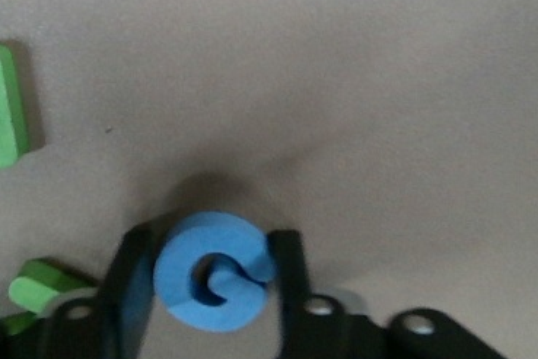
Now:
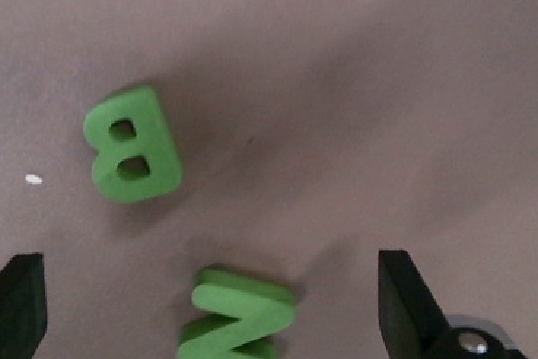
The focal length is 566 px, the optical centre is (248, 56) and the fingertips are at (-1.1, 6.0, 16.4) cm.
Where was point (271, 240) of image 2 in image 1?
[113, 243]
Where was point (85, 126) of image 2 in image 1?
out of view
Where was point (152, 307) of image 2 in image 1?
out of view
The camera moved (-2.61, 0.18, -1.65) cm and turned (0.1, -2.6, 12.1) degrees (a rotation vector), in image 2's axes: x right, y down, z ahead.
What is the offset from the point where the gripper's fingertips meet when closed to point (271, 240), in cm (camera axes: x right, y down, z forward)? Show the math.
Same point in image 1: (113, 243)
Lens distortion: small
With the camera's turn undone = (113, 243) rotated by (-0.1, 2.6, -12.1) degrees = (181, 264)
Shift in x = 181 - 271 = -90 px
Pixels from centre = 181 - 248 = -67 px
Depth = (focal length * move right - pixels from centre * move ahead) / shift = (566 * (-2.61) - (-67) * (-1.65)) / (-90) = (-1477.26 - 110.55) / (-90) = -1587.81 / (-90) = 17.6 cm
Right of the camera = (x - centre x) * depth / focal length = (271 - 248) * 17.6 / 566 = 0.7 cm
Down from the camera = (y - centre y) * depth / focal length = (240 - 56) * 17.6 / 566 = 5.7 cm
From the fingertips = (right, down, depth) - fingertips = (0.7, 5.7, 17.6) - (-1.1, 6.0, 16.4) = (1.8, -0.3, 1.2) cm
Would the fingertips close on that exact spot? maybe
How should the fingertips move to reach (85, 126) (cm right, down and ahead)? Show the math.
Same point in image 1: out of view, so can't triangulate
Estimated depth ~ 16.1 cm
Right of the camera = (x - centre x) * depth / focal length = (85 - 248) * 16.1 / 566 = -4.6 cm
Down from the camera = (y - centre y) * depth / focal length = (126 - 56) * 16.1 / 566 = 2.0 cm
From the fingertips = (right, down, depth) - fingertips = (-4.6, 2.0, 16.1) - (-1.1, 6.0, 16.4) = (-3.5, -4.0, -0.3) cm
Would the fingertips close on that exact spot? no
